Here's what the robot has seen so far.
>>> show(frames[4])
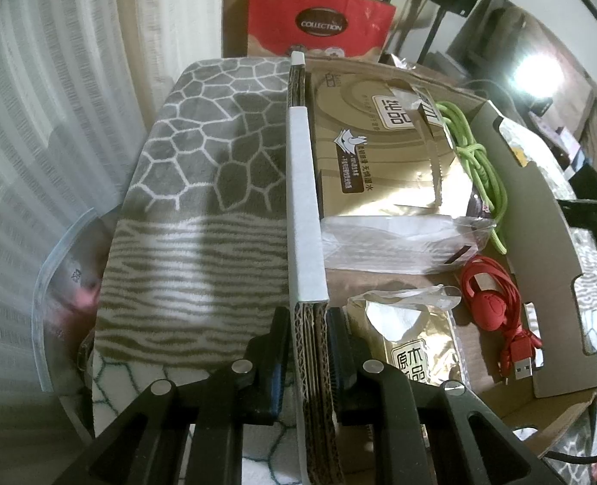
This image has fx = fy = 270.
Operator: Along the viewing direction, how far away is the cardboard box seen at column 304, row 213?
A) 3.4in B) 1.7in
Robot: A
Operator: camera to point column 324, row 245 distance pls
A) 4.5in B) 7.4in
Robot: A
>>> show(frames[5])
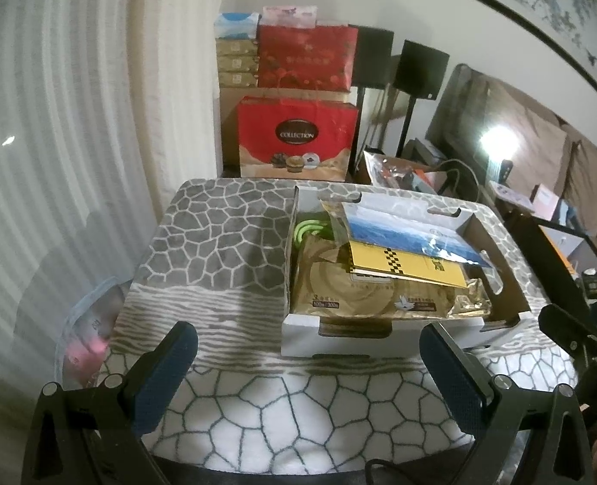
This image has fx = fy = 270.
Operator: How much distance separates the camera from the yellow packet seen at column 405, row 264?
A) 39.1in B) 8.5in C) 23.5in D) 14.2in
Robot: B
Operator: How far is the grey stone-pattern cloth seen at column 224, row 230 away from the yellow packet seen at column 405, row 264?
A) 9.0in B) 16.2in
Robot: A
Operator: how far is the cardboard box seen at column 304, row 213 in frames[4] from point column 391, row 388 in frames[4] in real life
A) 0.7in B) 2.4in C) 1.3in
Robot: B
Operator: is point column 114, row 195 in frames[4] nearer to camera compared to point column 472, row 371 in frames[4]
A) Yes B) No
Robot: B
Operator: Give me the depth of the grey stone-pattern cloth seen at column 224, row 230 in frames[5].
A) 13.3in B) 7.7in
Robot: A
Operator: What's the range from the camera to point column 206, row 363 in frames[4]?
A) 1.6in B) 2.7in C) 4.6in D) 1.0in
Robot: C
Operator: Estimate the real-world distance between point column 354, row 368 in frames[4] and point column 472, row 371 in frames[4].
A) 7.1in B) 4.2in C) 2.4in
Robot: B
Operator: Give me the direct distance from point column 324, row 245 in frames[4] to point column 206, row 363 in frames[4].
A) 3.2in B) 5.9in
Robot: A
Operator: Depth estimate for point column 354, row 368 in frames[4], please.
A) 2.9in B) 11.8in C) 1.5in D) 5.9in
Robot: A
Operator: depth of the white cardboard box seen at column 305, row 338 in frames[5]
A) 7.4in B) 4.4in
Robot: A
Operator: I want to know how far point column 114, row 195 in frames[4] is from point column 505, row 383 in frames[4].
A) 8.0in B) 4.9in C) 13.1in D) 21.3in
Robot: D
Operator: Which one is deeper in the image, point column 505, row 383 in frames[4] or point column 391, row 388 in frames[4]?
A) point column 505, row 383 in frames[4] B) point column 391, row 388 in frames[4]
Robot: A
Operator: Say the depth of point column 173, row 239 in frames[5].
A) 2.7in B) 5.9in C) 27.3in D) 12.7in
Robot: D
